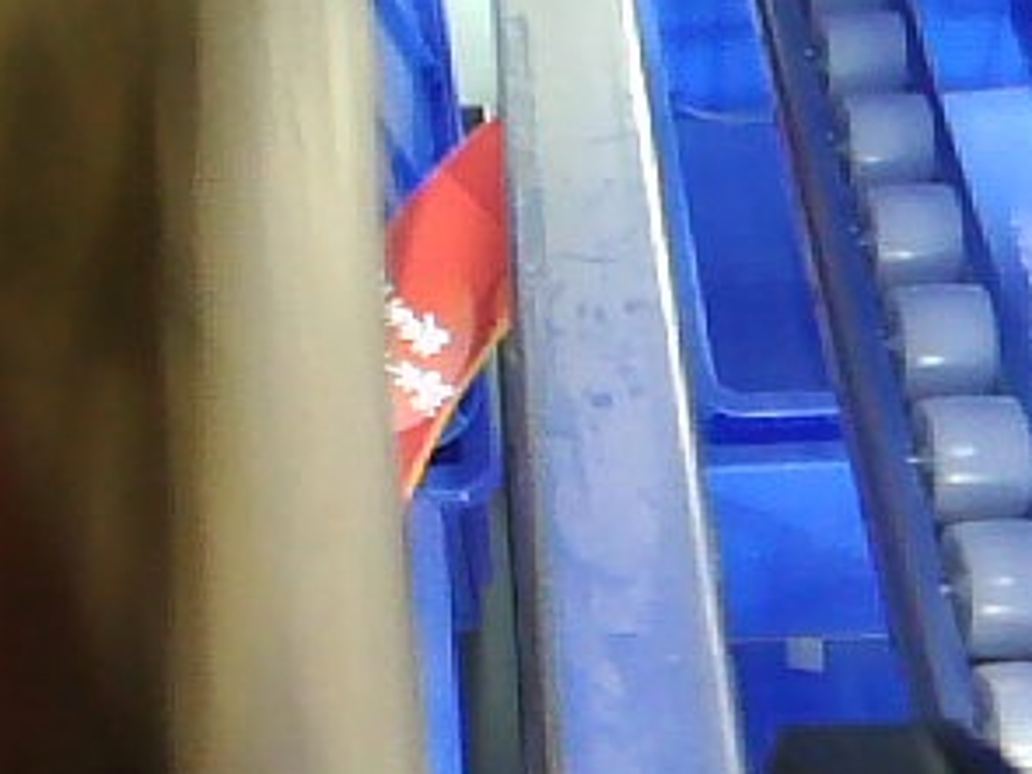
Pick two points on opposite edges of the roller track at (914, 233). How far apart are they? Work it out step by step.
Physical size ≈ 4.2 cm
Edges: (813, 262), (975, 217)
Size in the image = √((975 − 813)² + (262 − 217)²) = 168 px
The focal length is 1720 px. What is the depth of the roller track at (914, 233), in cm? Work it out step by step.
Depth = focal length × physical size / size in the image = 1720 × 4.2 / 168 = 43.0 cm
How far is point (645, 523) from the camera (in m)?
0.348
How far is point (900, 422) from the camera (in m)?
0.408
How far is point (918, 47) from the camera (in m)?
0.498
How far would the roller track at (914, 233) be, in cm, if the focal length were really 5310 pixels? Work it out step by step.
Depth = focal length × physical size / size in the image = 5310 × 4.2 / 168 = 132.8 cm
